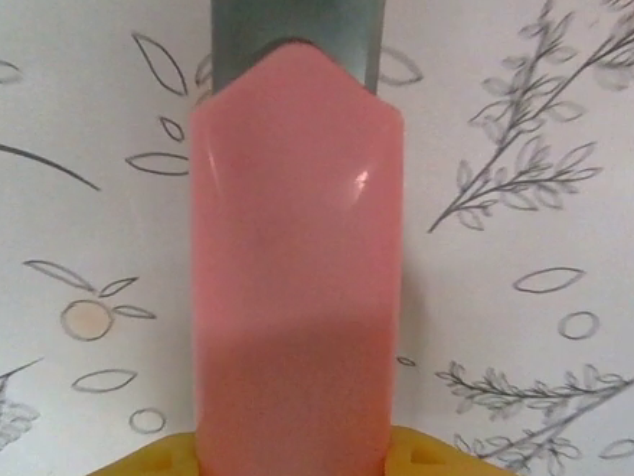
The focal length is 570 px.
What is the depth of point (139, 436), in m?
0.106
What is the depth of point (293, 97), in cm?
6.3
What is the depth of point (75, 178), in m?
0.088
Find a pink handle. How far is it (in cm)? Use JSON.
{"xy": [294, 149], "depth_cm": 6.5}
